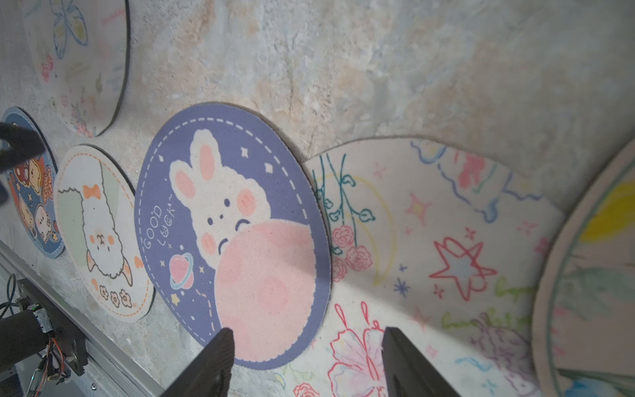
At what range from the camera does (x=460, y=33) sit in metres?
0.083

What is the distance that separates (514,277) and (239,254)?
0.480 feet

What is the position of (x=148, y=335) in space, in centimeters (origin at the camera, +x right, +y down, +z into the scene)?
(-17.1, 12.6, 23.7)

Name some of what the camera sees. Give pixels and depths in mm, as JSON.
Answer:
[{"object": "bunny coaster", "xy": [227, 220], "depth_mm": 154}]

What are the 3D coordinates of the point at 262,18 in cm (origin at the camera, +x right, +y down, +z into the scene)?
(-2.4, -9.2, 11.6)

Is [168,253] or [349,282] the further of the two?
[168,253]

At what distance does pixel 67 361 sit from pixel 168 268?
12.70 inches

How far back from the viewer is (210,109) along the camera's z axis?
141mm

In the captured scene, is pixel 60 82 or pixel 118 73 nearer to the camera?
pixel 118 73

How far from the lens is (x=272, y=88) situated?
121 mm

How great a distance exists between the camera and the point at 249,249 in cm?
14.9

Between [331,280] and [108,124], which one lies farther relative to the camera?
[108,124]

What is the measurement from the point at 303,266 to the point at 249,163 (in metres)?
0.067

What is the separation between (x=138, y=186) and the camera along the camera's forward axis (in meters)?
0.193

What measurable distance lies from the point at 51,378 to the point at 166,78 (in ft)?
1.672

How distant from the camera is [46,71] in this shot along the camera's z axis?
0.223 metres

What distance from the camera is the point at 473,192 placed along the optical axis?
0.090 metres

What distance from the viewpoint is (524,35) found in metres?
0.076
